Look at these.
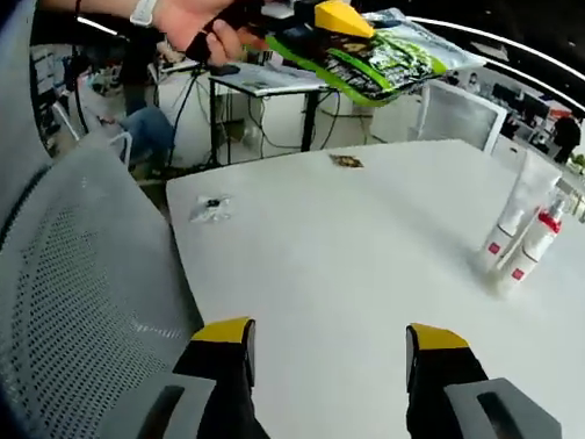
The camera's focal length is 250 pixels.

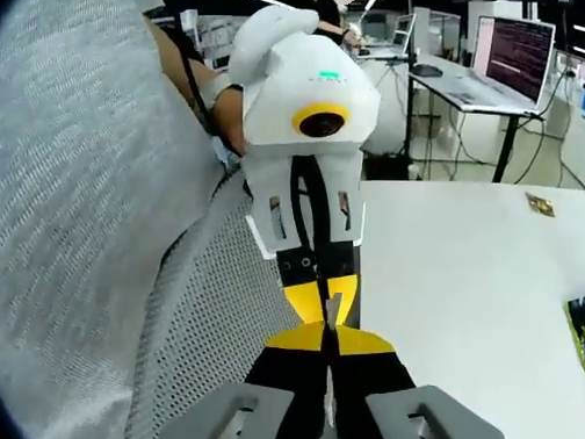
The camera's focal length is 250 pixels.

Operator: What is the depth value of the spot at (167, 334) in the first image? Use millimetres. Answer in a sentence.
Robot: It's about 178 millimeters away.
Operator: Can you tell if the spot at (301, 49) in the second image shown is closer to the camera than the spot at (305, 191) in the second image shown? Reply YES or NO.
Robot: YES
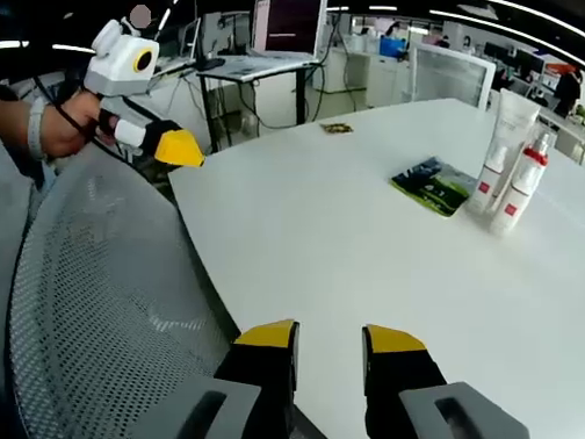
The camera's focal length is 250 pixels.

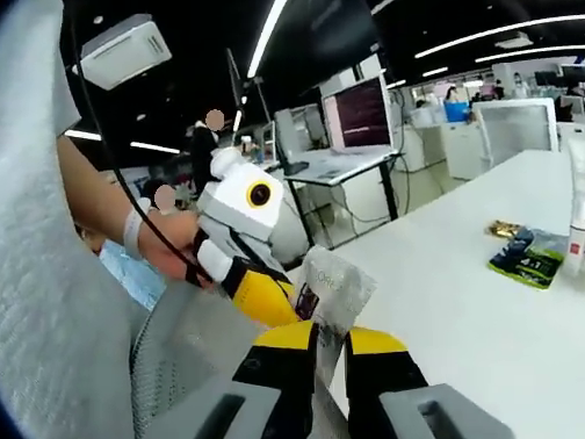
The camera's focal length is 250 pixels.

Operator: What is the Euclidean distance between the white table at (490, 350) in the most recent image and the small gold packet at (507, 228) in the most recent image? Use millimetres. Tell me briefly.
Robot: 277 millimeters
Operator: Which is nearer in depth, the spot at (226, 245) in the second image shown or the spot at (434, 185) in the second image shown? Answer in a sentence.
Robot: The spot at (226, 245) in the second image shown is closer.
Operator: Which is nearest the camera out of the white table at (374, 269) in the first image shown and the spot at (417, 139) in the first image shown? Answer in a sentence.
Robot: Pretty sure it's the white table at (374, 269) in the first image shown.
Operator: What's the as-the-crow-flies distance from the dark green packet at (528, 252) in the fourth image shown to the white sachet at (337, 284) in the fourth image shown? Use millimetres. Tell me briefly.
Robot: roughly 359 millimeters
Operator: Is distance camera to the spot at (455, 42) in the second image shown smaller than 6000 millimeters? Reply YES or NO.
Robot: YES
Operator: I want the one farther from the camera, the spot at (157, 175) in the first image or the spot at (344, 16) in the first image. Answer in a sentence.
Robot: The spot at (157, 175) in the first image is the farther one.
